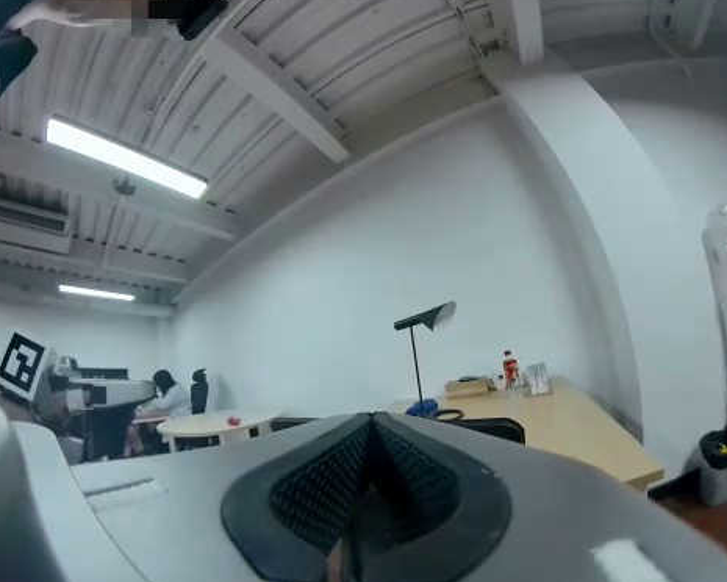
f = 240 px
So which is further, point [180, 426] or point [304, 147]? point [304, 147]
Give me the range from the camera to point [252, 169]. ~217 centimeters
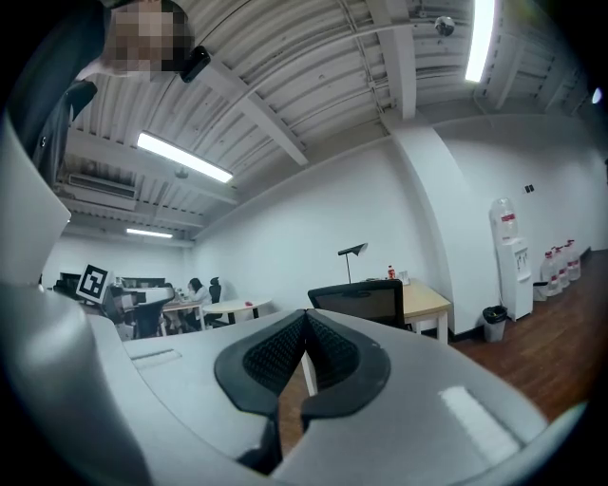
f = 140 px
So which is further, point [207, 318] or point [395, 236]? point [207, 318]
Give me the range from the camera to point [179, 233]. ~418 centimeters
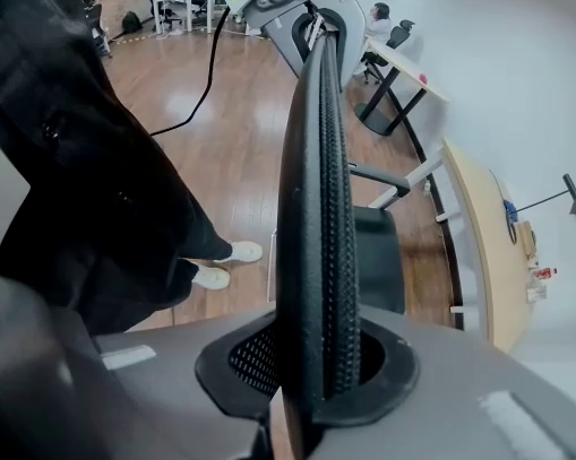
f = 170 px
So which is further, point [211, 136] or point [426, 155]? point [426, 155]
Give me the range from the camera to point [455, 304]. ~114 centimeters
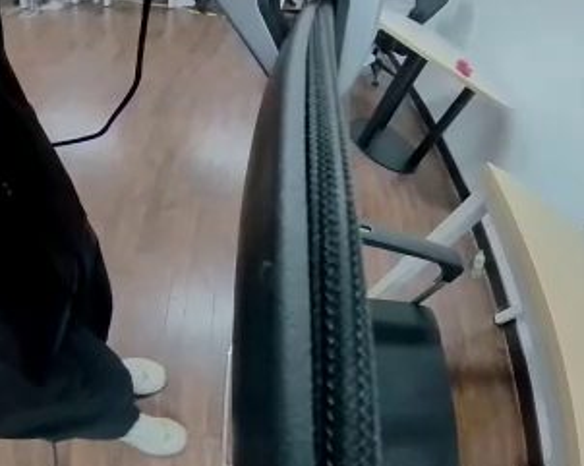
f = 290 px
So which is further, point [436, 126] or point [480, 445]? point [436, 126]
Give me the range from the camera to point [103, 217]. ~113 centimeters
